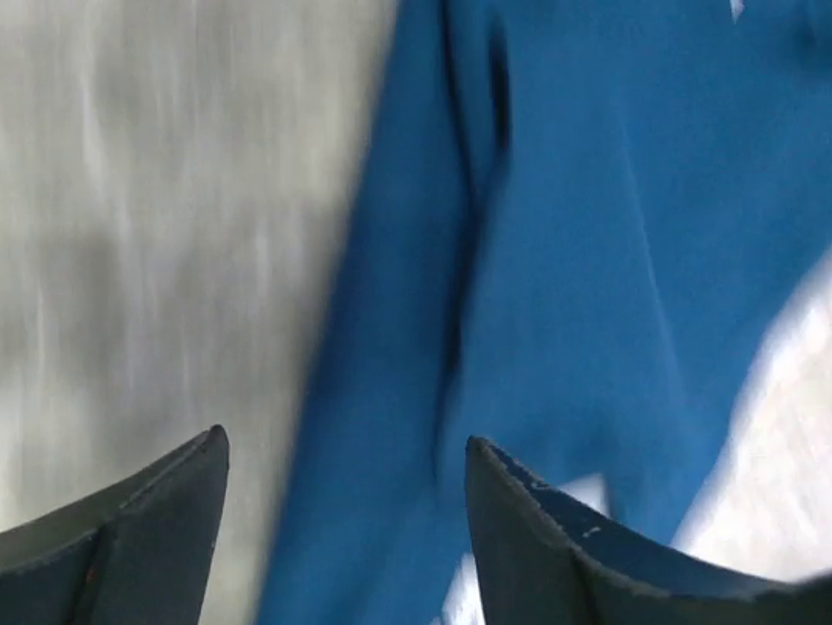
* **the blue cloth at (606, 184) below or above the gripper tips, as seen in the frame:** Above.
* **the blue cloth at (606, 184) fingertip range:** 122 millimetres.
